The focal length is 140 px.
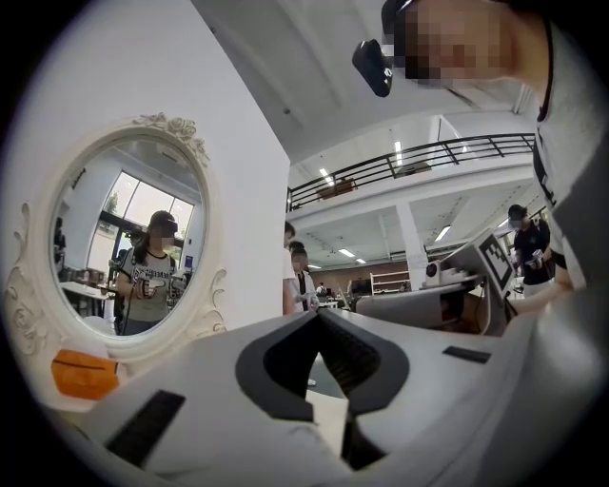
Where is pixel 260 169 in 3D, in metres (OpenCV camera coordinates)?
(-0.254, -0.382, 0.681)

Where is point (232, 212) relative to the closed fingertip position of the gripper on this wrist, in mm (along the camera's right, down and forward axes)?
(-305, -172, 405)

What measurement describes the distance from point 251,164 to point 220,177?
0.709 ft

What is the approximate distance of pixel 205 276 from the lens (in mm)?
353

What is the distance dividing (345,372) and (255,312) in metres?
0.563

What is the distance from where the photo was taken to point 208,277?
36.4 cm

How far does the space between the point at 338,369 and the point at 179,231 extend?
0.486 meters

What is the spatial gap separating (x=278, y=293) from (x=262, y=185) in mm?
548

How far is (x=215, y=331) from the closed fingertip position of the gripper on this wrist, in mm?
433

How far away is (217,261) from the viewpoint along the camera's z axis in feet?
1.308

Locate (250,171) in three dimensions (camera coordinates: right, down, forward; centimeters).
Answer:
(-27.9, -34.2, 62.0)

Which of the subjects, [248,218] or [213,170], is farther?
[248,218]

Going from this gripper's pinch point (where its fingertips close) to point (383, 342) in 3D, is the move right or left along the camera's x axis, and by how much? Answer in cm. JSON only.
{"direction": "right", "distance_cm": 2.7}

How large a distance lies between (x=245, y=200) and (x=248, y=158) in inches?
9.11

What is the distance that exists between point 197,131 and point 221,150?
0.122 metres

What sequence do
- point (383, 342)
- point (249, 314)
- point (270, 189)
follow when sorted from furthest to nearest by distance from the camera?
point (270, 189) > point (249, 314) > point (383, 342)

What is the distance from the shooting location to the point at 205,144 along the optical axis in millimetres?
410

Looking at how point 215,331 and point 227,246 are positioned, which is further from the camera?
point 227,246

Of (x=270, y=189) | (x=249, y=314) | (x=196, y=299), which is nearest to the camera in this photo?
(x=196, y=299)

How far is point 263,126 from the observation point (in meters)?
0.728

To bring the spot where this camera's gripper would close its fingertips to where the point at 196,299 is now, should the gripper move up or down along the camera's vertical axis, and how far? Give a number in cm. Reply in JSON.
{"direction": "down", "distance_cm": 10.1}

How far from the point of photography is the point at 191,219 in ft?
1.191

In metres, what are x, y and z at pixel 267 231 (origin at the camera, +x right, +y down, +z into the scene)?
(-0.200, -0.055, 0.683)

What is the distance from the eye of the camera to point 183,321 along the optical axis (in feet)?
0.902

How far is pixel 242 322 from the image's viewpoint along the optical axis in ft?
1.547

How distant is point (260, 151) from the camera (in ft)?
2.264

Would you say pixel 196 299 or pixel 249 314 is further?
pixel 249 314
